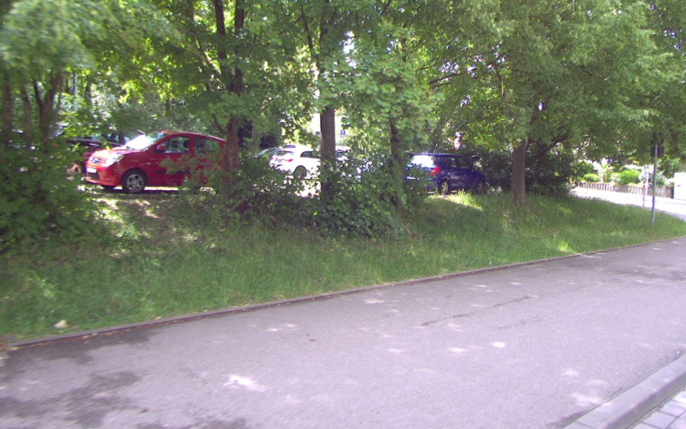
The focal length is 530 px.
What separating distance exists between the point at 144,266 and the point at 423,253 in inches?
191

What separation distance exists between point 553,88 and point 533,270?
6.33 m

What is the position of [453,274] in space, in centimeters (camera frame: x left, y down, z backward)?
(-164, 86, -808)

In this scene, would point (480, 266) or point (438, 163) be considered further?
point (438, 163)

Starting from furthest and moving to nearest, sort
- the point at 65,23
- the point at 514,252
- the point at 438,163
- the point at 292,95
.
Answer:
the point at 438,163 > the point at 514,252 > the point at 292,95 > the point at 65,23

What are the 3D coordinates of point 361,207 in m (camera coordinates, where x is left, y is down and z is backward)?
(-0.38, -0.16, -11.04)

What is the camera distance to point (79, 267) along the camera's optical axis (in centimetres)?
645

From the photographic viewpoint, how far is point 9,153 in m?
7.02

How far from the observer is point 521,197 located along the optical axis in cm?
1704

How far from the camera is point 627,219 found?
60.3 ft

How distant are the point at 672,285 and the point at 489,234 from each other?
17.3 ft

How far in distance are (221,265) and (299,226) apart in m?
3.31

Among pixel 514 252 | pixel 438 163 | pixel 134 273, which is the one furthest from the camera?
pixel 438 163

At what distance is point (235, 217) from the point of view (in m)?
9.93

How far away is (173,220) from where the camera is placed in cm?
943

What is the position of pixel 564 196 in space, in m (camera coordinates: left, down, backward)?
(-8.29, -0.65, -20.45)

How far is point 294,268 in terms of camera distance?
23.2 ft

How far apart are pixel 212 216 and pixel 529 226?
8.24 meters

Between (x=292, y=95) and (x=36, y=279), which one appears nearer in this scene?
(x=36, y=279)

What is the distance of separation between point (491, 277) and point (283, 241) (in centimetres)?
352

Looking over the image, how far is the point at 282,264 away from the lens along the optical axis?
23.9 ft

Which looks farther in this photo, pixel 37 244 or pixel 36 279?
pixel 37 244

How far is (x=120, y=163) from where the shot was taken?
1126 centimetres
